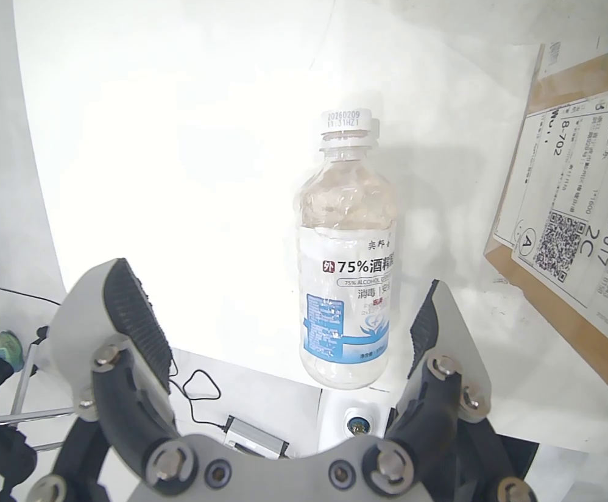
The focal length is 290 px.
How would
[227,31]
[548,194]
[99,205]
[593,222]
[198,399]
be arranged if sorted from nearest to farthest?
[593,222]
[548,194]
[227,31]
[99,205]
[198,399]

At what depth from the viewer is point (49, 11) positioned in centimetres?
21.5

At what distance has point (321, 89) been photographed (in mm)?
199

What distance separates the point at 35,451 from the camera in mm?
950

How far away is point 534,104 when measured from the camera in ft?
0.561

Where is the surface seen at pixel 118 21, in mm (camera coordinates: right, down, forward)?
(-139, -174, 208)

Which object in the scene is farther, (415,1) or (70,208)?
(70,208)

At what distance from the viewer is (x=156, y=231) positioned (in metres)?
0.262

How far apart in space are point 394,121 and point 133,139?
0.206m

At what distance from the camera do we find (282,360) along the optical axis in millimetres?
283

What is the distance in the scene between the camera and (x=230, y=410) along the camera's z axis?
3.735 feet

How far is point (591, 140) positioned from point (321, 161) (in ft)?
0.468

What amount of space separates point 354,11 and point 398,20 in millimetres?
27

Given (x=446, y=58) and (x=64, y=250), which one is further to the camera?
(x=64, y=250)

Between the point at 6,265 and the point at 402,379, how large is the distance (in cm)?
172.1

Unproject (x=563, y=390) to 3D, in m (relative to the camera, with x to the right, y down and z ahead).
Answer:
(0.218, 0.116, 0.236)

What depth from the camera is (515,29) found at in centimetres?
16.9
